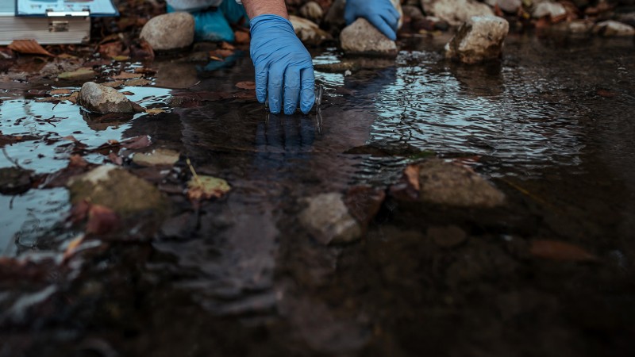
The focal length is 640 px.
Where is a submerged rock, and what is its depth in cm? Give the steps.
Pixel: (117, 191)
Opposite edges: (69, 182), (166, 202)
Size in the image = sqrt((166 - 69)**2 + (202 - 182)**2) = 99 px
Physical size ~ 10.9 cm
Distance = focal length * physical size / size in the image = 640 * 10.9 / 99 = 70.5 cm
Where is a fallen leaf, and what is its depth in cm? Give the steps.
Pixel: (559, 251)
Opposite edges: (529, 246), (597, 257)
Size in the image = sqrt((597 - 529)**2 + (257 - 246)**2) = 69 px
Physical size ~ 7.0 cm
Distance = focal length * physical size / size in the image = 640 * 7.0 / 69 = 64.9 cm
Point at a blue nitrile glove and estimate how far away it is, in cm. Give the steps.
Pixel: (281, 65)
Opposite edges: (264, 15), (294, 111)
Size in the image = sqrt((294 - 264)**2 + (111 - 15)**2) = 101 px
Physical size ~ 15.8 cm
Distance = focal length * physical size / size in the image = 640 * 15.8 / 101 = 100.1 cm
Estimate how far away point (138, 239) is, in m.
0.661
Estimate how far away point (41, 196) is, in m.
0.724
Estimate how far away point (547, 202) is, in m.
0.729
